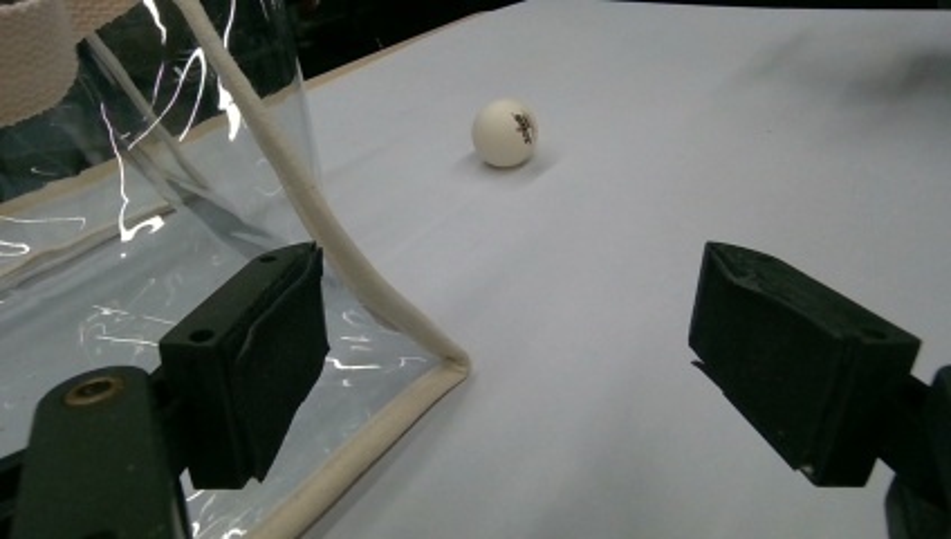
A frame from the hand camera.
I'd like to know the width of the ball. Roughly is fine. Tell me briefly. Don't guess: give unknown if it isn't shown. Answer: Something like 4 cm.
